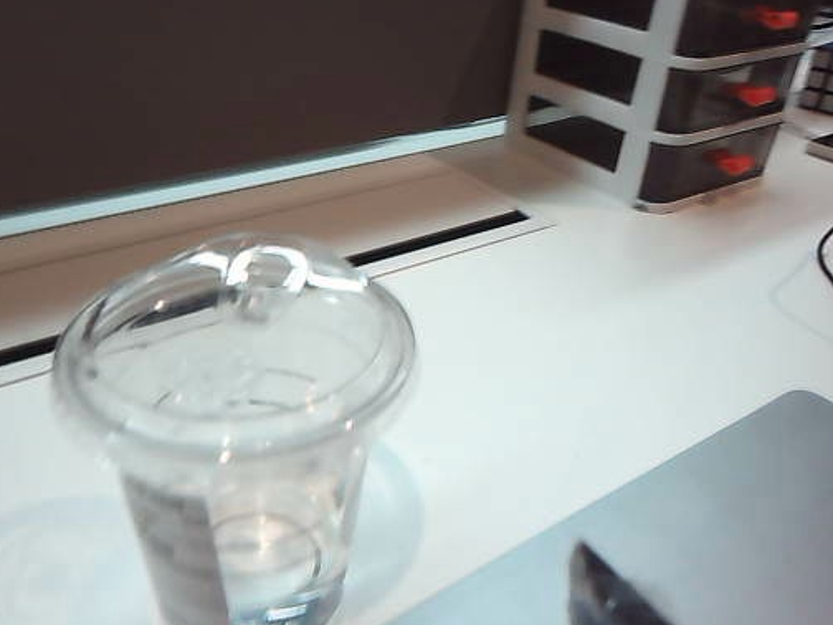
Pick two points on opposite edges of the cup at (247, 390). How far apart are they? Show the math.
Actual size ~ 11.9 cm
Opposite edges: (181, 253), (343, 589)
Size in the image = sqrt((343 - 181)**2 + (589 - 253)**2) = 373 px
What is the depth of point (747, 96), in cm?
50.6
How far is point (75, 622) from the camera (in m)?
0.245
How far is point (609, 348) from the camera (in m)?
0.384
